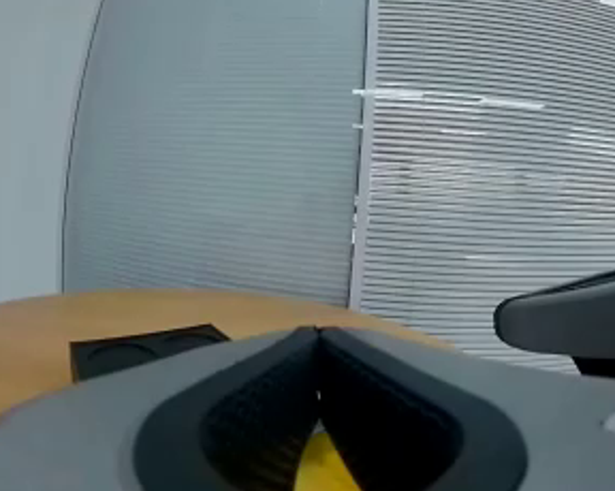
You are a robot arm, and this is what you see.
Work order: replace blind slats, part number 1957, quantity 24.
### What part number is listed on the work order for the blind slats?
Part number 1957

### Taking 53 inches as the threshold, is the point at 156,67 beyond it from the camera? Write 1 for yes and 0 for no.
0

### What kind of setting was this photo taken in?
It is an indoor room with a light wooden table in front of panels covered by horizontal blinds.

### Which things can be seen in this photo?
A dark gripper, a wooden tabletop, a flat black object, something yellow between the gripper's fingers, part of a grey object at the right, and window blinds.

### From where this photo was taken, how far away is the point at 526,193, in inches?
From the viewpoint of this photo, the point at 526,193 is 34.8 inches away.

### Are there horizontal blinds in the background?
Yes, horizontal blinds cover the panels in the background.

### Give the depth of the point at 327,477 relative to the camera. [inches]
Along the camera's viewing axis, the point at 327,477 is 12.2 inches out.

